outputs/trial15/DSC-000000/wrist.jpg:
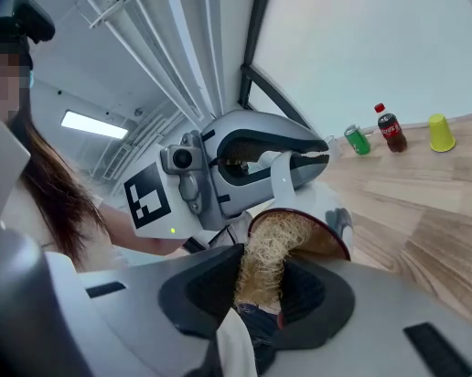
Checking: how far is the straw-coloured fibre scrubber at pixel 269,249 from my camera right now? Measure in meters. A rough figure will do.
0.1 m
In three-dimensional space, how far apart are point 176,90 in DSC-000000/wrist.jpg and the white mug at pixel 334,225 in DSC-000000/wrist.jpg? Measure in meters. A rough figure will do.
1.7 m
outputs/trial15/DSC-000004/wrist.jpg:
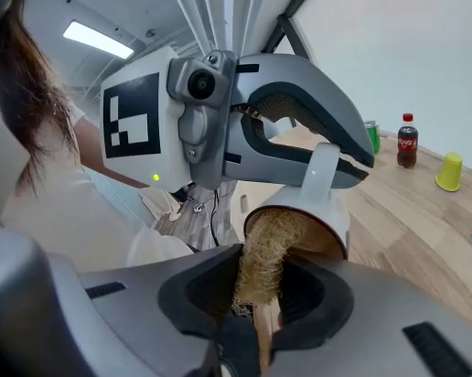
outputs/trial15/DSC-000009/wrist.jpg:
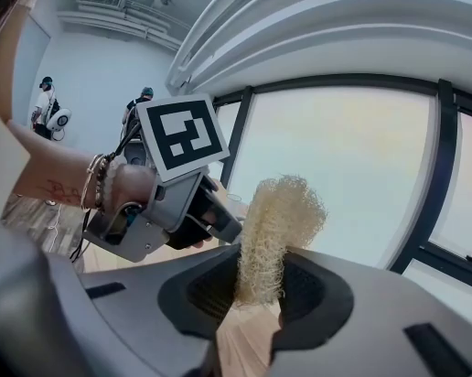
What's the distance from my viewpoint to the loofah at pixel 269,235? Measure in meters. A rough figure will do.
0.1 m
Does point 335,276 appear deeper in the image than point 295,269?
no
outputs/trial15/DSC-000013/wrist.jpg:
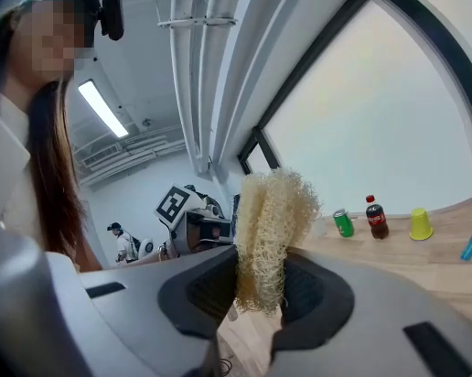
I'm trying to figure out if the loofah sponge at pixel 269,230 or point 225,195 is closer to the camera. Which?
the loofah sponge at pixel 269,230
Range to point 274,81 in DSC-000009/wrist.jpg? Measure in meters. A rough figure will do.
1.1 m
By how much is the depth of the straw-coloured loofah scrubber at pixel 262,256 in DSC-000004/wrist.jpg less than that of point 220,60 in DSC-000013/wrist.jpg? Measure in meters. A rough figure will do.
0.7 m
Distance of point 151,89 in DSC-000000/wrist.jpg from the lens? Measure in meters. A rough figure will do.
2.0 m
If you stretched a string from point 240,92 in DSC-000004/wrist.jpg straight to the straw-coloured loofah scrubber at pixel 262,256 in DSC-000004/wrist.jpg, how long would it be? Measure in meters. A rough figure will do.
0.1 m
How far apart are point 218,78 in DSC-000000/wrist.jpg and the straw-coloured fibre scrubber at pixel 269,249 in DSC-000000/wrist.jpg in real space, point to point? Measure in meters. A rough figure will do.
1.8 m
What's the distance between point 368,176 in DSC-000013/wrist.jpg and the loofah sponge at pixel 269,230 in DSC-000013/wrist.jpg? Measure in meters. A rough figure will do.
1.0 m
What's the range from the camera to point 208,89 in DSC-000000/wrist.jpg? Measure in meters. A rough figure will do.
1.5 m
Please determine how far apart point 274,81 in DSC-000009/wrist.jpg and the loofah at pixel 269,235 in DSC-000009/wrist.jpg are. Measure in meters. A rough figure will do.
1.5 m
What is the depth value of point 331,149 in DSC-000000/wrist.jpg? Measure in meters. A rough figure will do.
0.5 m
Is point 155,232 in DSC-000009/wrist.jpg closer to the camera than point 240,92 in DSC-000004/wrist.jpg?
no
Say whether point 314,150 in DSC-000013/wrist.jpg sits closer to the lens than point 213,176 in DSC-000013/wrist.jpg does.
yes
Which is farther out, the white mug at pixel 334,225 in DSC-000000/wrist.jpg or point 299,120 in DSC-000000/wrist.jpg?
point 299,120 in DSC-000000/wrist.jpg
